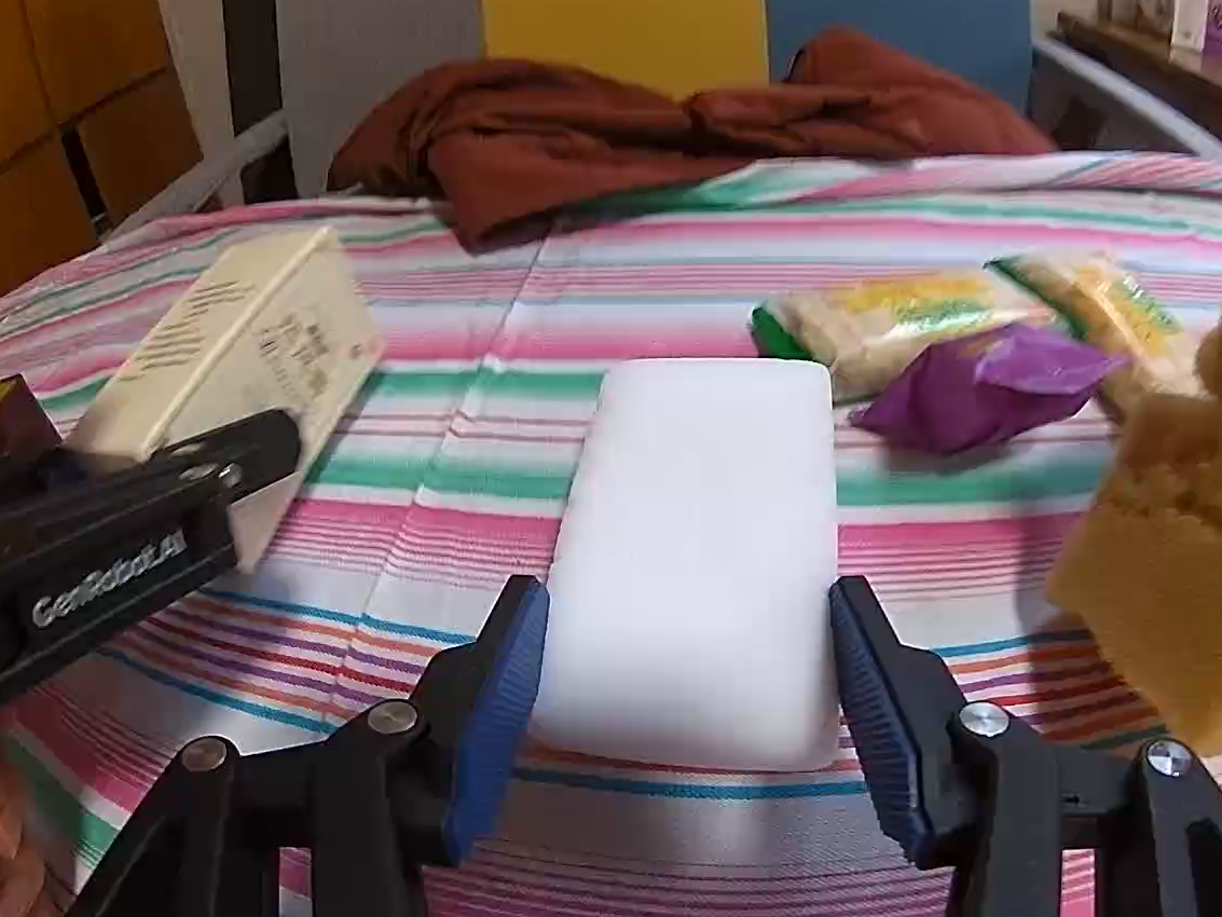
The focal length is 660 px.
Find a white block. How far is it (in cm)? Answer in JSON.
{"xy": [700, 523], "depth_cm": 13.0}
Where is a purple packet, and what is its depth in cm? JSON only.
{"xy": [980, 394], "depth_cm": 16.4}
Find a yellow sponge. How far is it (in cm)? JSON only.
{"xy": [1218, 566], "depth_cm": 8.7}
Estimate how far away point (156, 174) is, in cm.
100.7
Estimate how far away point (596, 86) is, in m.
0.33
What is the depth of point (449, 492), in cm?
18.0
